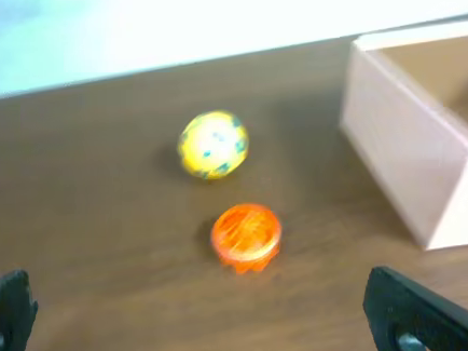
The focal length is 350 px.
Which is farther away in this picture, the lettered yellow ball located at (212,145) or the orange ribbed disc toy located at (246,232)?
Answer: The lettered yellow ball
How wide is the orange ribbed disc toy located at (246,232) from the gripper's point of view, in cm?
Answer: Around 5.4 centimetres
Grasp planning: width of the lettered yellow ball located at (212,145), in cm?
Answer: Around 6.8 centimetres
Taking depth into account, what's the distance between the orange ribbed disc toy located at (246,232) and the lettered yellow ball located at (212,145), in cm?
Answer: Around 9.1 centimetres
